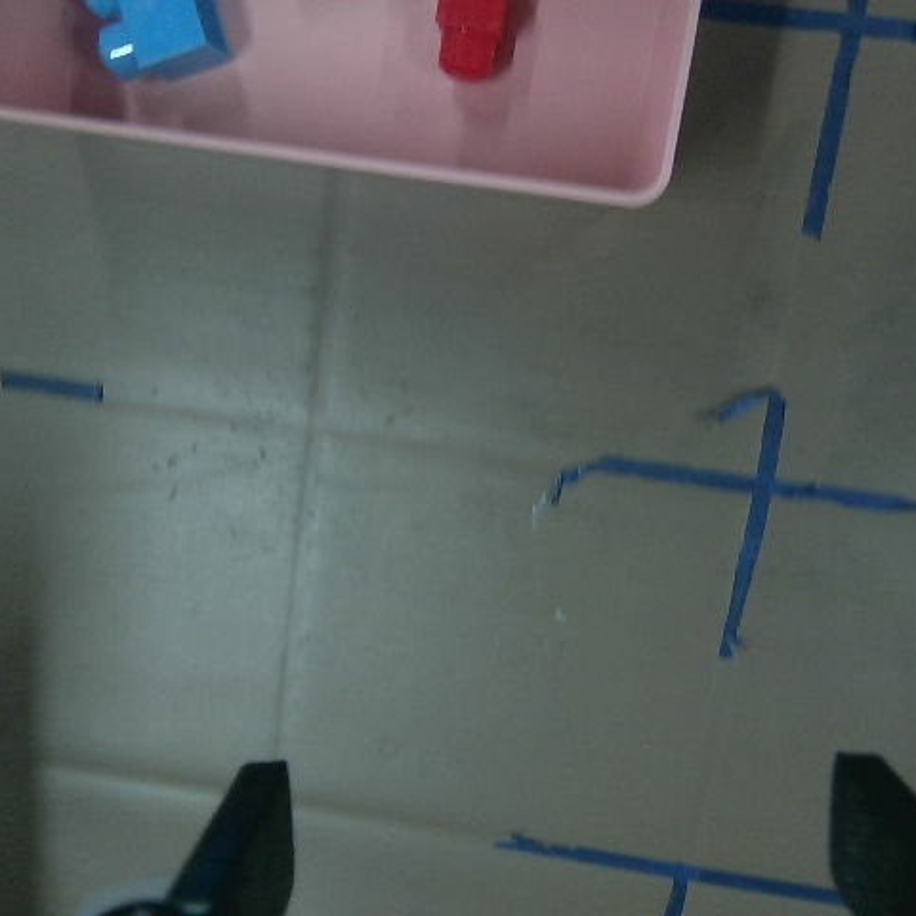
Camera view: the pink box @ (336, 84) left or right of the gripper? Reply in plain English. Compared with the jaws, the pink box is off to the left.
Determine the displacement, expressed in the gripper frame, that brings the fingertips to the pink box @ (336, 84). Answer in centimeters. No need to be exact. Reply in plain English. In the tool frame, the offset from the fingertips to the pink box @ (336, 84) is 9cm to the left, 22cm up and 32cm forward.
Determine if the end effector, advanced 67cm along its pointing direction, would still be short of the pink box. No
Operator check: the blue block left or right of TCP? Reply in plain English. To reach the blue block, the hand has to go left.
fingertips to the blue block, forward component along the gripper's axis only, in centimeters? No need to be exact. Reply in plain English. The along-axis distance from the fingertips to the blue block works out to 29cm.
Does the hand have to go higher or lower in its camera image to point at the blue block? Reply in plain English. In this camera frame, the fingers aim at the blue block once they move up.
